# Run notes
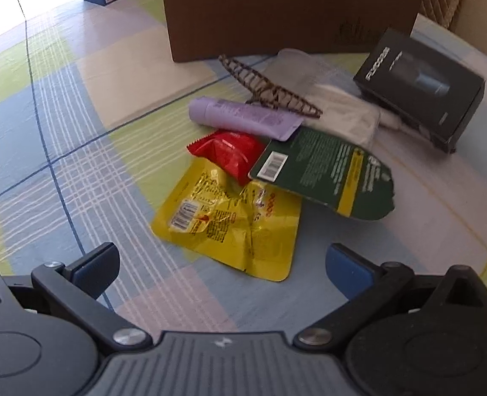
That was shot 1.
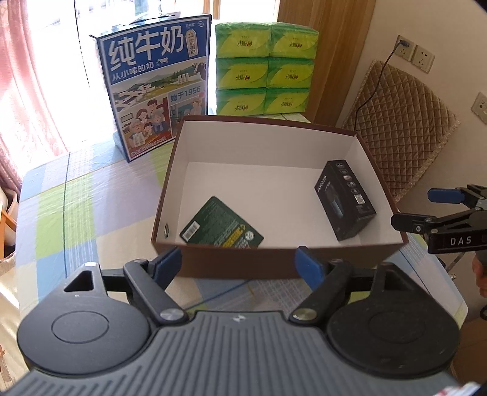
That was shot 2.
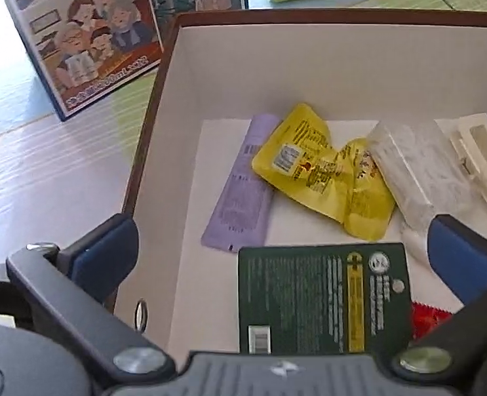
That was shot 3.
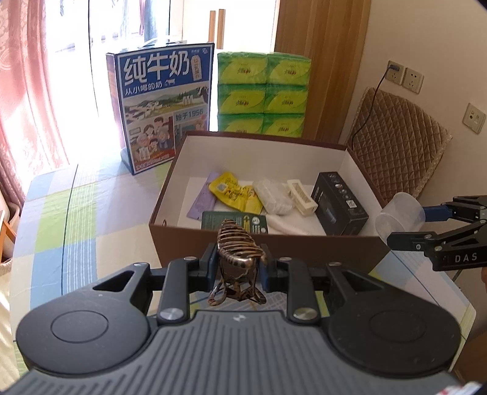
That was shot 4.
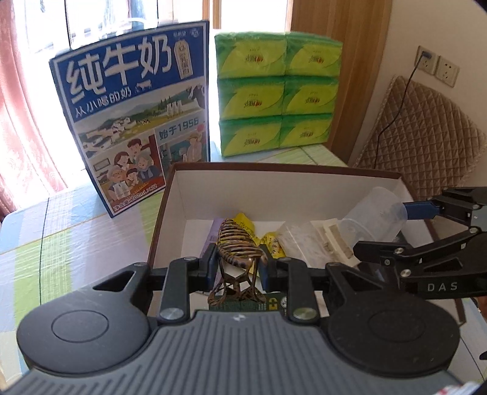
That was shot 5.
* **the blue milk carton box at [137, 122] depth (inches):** 11.2
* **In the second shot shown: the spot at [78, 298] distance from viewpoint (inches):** 2.3
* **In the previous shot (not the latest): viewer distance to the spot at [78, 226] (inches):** 14.0
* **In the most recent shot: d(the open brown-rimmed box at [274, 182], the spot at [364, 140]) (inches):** 31.2
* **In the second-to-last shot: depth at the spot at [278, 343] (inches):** 2.0
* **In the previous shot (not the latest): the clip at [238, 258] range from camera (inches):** 4.7
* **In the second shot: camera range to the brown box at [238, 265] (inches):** 10.7
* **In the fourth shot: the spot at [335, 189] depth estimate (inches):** 15.2
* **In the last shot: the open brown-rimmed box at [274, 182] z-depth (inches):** 11.7
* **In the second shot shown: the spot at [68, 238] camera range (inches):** 12.8
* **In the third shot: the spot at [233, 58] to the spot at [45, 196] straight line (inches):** 7.8
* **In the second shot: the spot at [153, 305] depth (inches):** 2.5
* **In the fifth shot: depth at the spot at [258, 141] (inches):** 18.2
